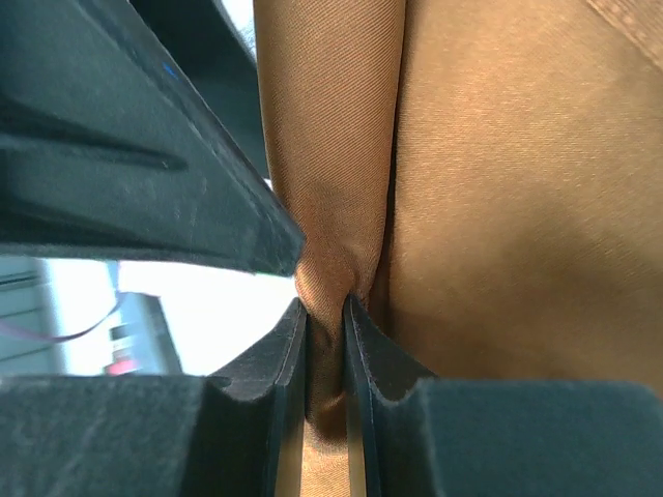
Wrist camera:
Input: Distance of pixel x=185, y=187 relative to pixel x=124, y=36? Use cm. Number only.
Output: 3.0
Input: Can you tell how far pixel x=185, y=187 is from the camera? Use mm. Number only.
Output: 89
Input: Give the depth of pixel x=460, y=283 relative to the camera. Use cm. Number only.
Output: 11.2
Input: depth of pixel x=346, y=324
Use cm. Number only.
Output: 11.6
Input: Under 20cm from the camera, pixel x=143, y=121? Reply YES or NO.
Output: YES.
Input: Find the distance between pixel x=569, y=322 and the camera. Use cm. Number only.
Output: 9.0
